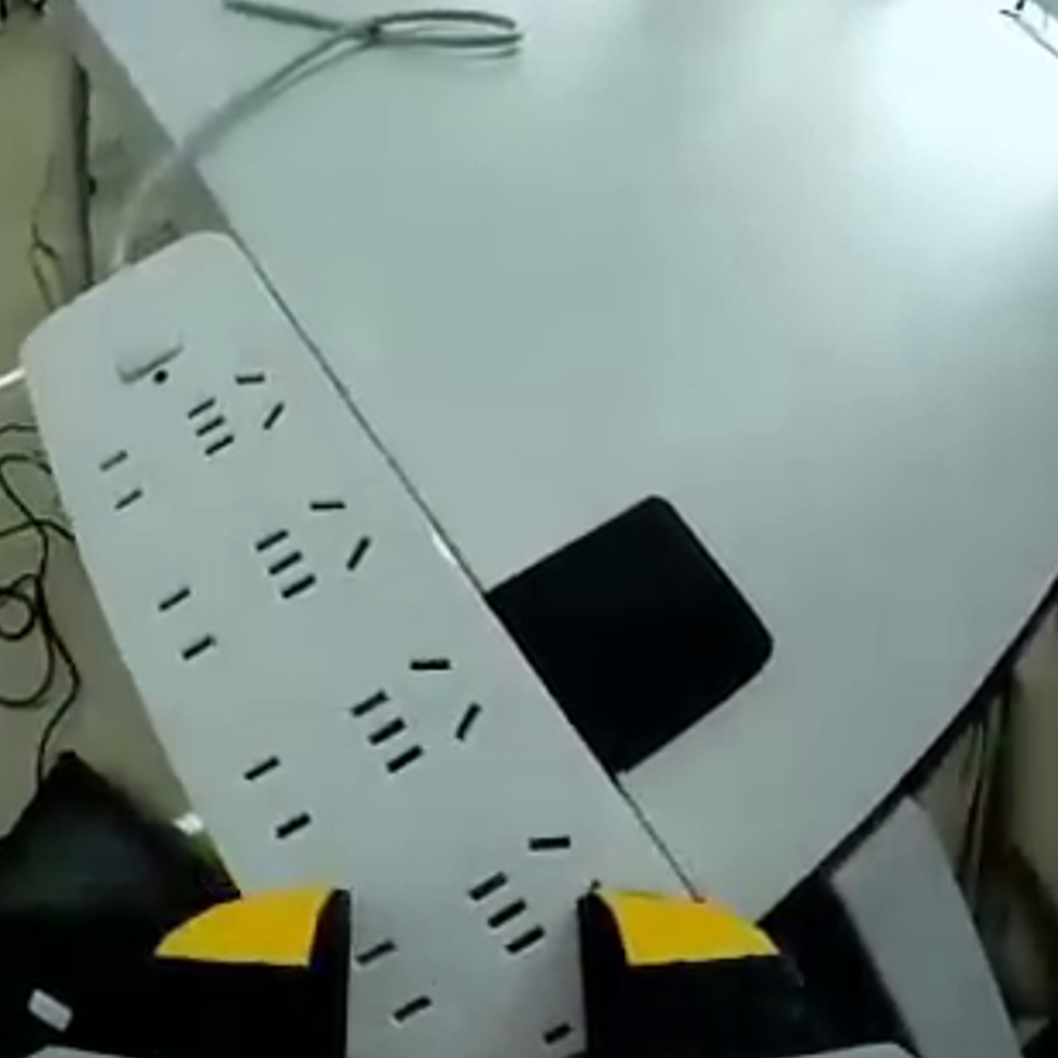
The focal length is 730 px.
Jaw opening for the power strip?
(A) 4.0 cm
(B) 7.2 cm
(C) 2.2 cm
B
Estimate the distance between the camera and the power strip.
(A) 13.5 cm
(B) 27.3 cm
A
